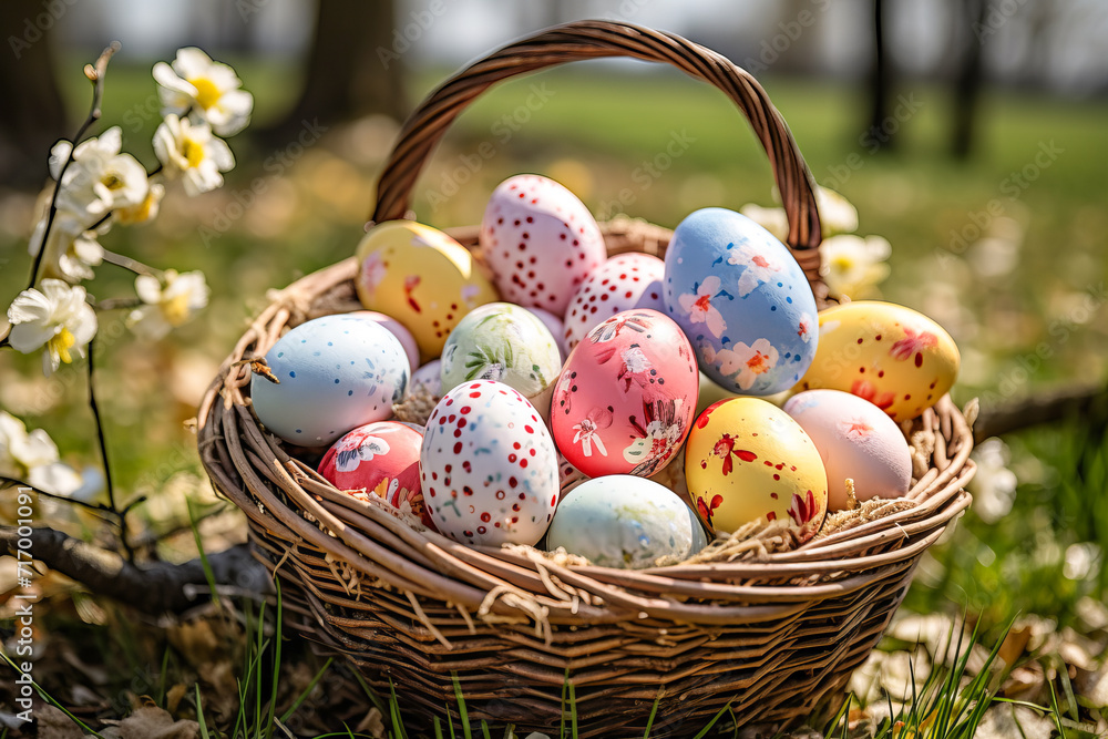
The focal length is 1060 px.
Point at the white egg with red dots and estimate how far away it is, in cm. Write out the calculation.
Location: (489, 466)
Edge pixels: (469, 382), (506, 542)
Span in the image = sqrt((506 - 469)^2 + (542 - 382)^2) = 164 px
Actual span: about 4.8 cm
Distance from the camera = focal length * actual span / span in the image = 1060 * 4.8 / 164 = 31.0 cm
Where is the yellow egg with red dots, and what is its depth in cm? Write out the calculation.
Location: (883, 358)
Edge pixels: (819, 342), (956, 373)
Span in the image = sqrt((956 - 819)^2 + (373 - 342)^2) = 140 px
Actual span: about 4.9 cm
Distance from the camera = focal length * actual span / span in the image = 1060 * 4.9 / 140 = 37.1 cm
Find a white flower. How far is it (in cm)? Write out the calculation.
Location: (204, 91)
Edge pixels: (157, 63), (249, 119)
Span in the image = sqrt((249 - 157)^2 + (119 - 63)^2) = 108 px
Actual span: about 3.5 cm
Distance from the camera = focal length * actual span / span in the image = 1060 * 3.5 / 108 = 34.4 cm
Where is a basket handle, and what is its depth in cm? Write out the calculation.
Location: (605, 47)
Edge pixels: (429, 96), (791, 133)
Span in the image = sqrt((791 - 429)^2 + (133 - 96)^2) = 364 px
Actual span: about 12.6 cm
Distance from the camera = focal length * actual span / span in the image = 1060 * 12.6 / 364 = 36.7 cm
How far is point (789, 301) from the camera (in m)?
0.347
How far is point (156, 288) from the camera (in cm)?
36.7
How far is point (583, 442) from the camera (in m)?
0.331
